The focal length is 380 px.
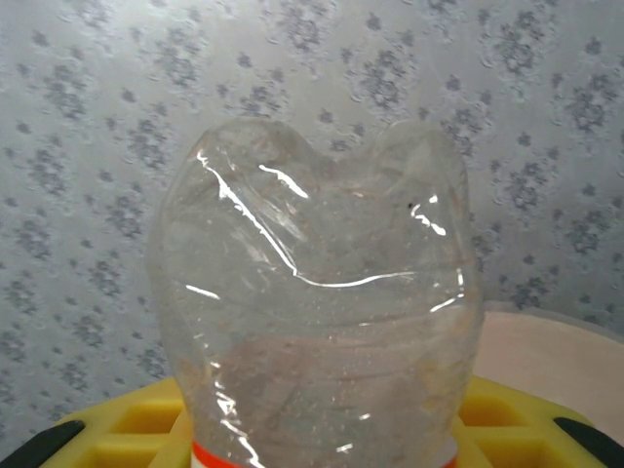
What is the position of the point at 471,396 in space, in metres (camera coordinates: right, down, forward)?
(0.030, 0.030, 0.071)

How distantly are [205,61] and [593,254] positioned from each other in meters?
0.432

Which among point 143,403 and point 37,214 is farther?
point 37,214

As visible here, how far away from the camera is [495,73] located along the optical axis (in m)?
0.330

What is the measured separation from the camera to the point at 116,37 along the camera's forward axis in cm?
33.4

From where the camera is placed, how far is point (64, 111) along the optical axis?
1.191 ft

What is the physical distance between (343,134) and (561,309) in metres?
0.315

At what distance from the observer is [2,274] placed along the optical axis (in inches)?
17.44

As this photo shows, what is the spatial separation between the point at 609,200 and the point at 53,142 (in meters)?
0.555

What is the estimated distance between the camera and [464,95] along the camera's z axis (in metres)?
0.339

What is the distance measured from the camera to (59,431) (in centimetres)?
6.1

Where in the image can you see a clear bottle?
[313,312]

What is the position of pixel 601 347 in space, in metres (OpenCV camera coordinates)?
(0.198, 0.078, 0.259)

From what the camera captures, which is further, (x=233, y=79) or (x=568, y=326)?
(x=233, y=79)

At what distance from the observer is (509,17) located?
1.026 feet

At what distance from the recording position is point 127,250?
1.381 ft

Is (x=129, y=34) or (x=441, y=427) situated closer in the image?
(x=441, y=427)

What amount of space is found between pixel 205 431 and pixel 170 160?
0.355m
